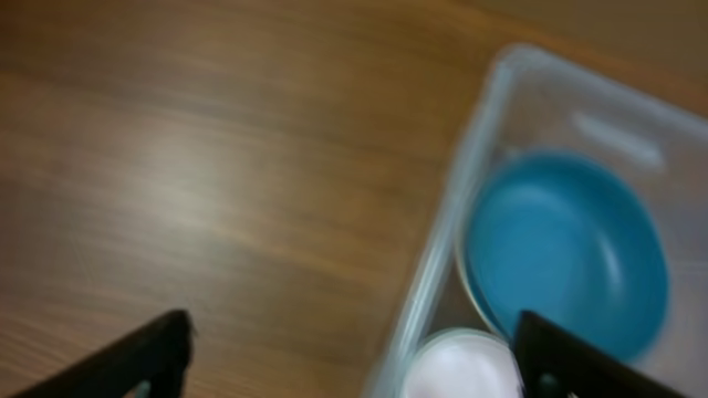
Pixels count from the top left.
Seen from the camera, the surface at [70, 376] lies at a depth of 6.0 cm.
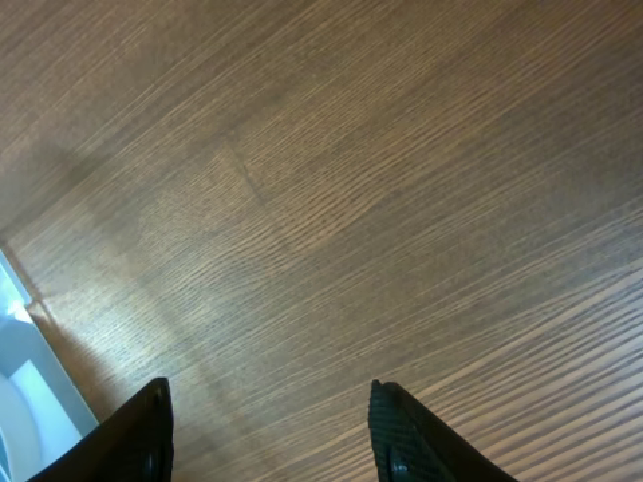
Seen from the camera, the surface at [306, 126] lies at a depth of 30.3 cm.
